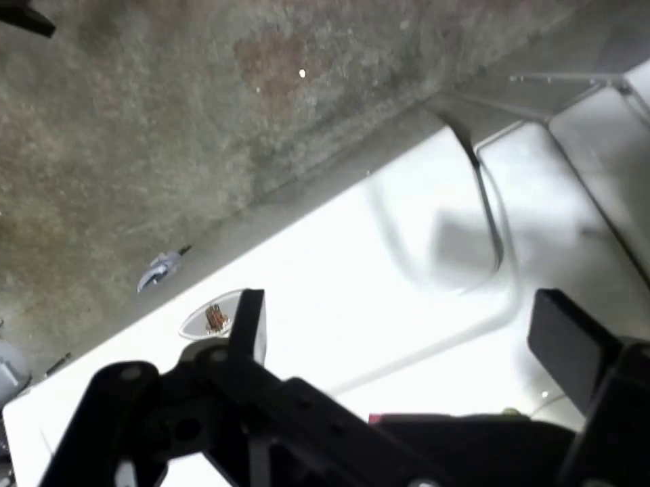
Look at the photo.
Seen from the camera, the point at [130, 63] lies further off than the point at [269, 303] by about 2.7 ft.
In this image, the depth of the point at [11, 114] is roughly 4.5 ft.
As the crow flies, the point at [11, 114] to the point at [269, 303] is 4.3 ft.
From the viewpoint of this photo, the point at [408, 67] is 3.9 ft away.
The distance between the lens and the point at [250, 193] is 4.5 ft.
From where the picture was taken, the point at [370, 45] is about 3.9 ft away.
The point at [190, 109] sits 4.3 ft from the camera.
